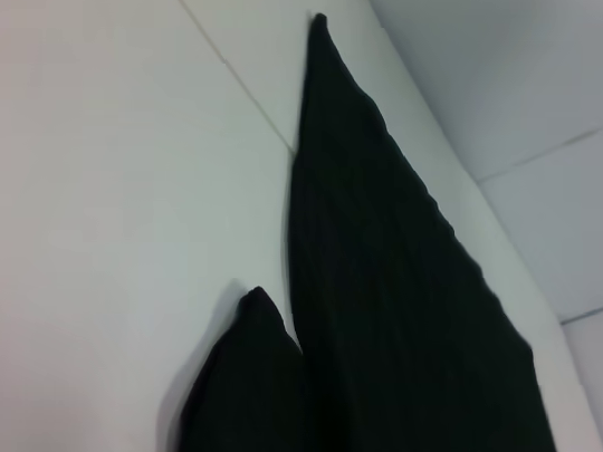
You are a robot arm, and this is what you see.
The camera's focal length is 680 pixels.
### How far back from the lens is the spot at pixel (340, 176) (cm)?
Maybe 51.0 centimetres.

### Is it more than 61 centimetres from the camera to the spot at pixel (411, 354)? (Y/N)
N.

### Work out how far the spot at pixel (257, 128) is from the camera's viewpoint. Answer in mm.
Approximately 416 millimetres.

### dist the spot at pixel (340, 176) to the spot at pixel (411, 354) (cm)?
It's about 14.0 centimetres.

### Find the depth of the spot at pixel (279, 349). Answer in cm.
The depth is 32.0 centimetres.

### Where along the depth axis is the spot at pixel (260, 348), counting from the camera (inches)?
12.0 inches from the camera.

